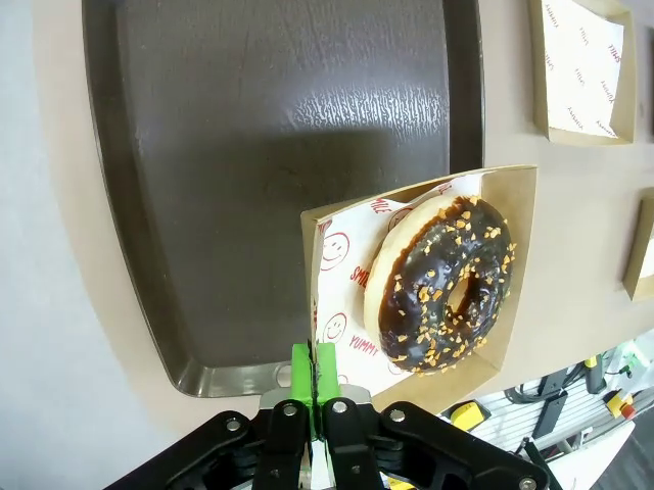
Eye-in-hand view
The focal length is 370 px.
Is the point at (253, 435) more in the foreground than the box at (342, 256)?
yes
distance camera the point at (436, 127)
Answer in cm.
Approximately 27.4 cm.
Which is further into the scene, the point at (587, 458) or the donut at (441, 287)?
The farther one is the point at (587, 458).
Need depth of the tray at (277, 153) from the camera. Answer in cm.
It's roughly 26.9 cm from the lens.
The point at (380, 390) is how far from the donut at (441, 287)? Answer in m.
Somewhere around 0.082 m.
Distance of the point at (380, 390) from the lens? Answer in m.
The camera is 0.202 m from the point at (380, 390).
